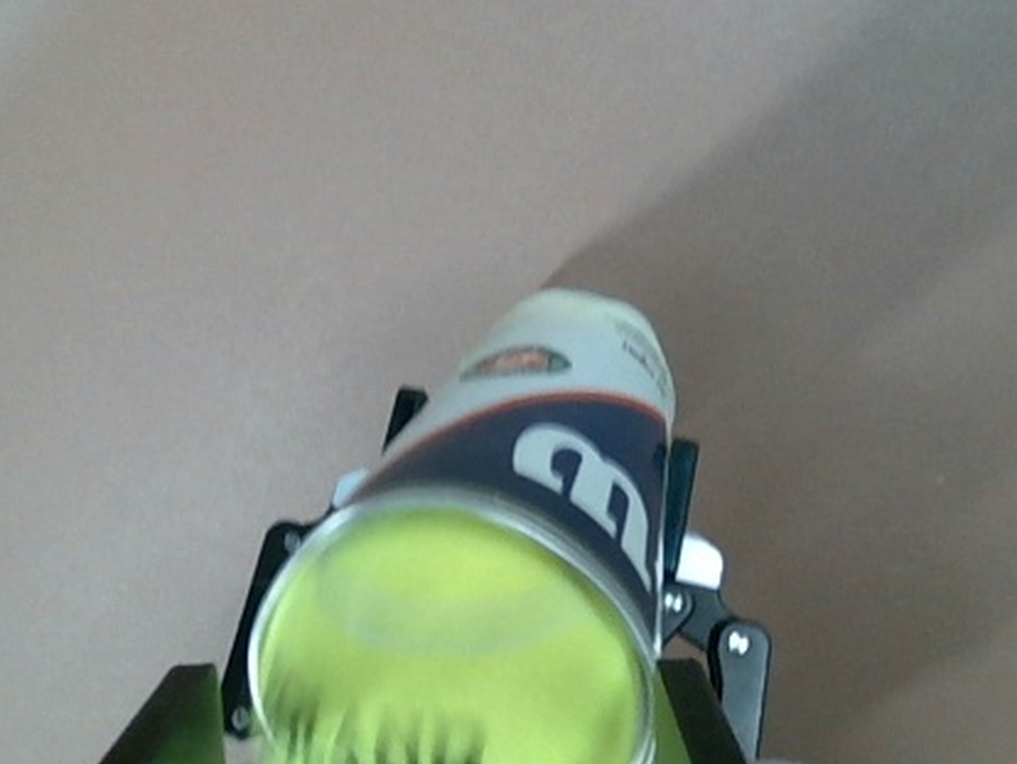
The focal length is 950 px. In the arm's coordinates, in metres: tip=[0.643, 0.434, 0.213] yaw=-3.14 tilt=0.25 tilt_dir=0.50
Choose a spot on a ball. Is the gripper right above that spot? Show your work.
Ball: pixel (458, 740)
Where the gripper would land: (437, 693)
Offset right in the picture ~ 0.012 m
Offset up in the picture ~ 0.014 m (measured parallel to the ground, though from here the point appears below the landing spot)
Picture right, in the arm's axes = (cos(yaw), sin(yaw)) = (cos(-3.14), sin(-3.14)) = (-1.000, -0.002)
Picture up, in the arm's axes = (-sin(yaw), cos(yaw)) = (0.002, -1.000)
Move = offset right * picture right + offset up * picture up = 0.012 * (-1.000, -0.002) + 0.014 * (0.002, -1.000) = (-0.012, -0.014) m
Target = tip + move = (0.643, 0.434) + (-0.012, -0.014) = (0.631, 0.420) m
Distance to move = sqrt((-0.012)**2 + (-0.014)**2) = 0.018 m
Lined up (within 0.02 m)? 0.018 < 0.02, so yes
